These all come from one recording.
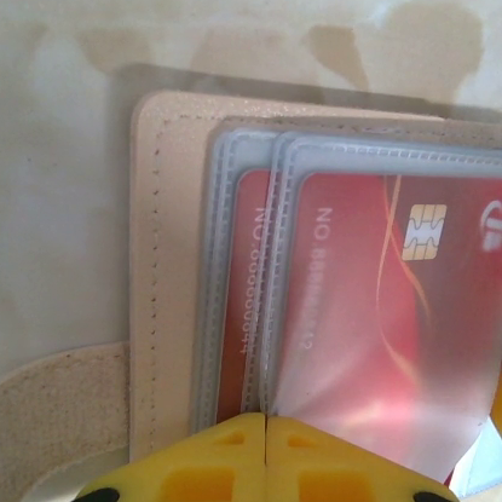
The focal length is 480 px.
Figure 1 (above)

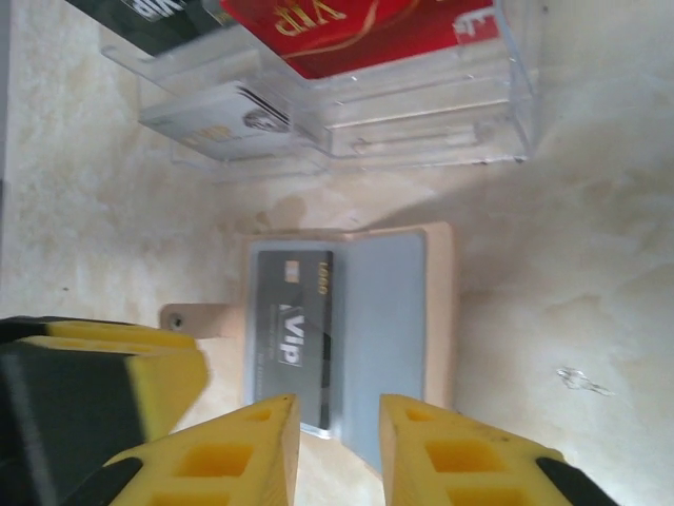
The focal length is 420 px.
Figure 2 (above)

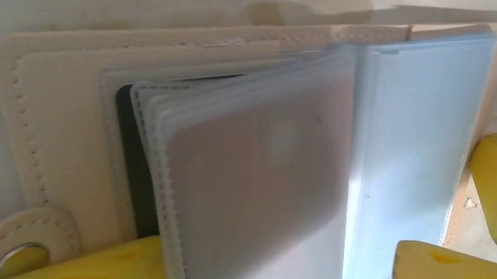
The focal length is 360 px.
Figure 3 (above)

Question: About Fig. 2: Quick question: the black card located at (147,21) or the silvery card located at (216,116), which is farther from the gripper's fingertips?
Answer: The black card.

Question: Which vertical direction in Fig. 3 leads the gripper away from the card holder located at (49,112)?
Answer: Down.

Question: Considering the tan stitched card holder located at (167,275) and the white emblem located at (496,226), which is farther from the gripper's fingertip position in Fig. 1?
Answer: The white emblem.

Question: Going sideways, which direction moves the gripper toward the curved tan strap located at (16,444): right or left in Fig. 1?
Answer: Left.

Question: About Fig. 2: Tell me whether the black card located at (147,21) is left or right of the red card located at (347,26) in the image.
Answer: Left.

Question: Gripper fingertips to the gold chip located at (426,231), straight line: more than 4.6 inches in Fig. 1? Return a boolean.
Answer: False

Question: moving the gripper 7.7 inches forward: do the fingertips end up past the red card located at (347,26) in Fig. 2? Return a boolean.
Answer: True

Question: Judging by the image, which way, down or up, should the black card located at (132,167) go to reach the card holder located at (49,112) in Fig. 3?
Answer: Up.

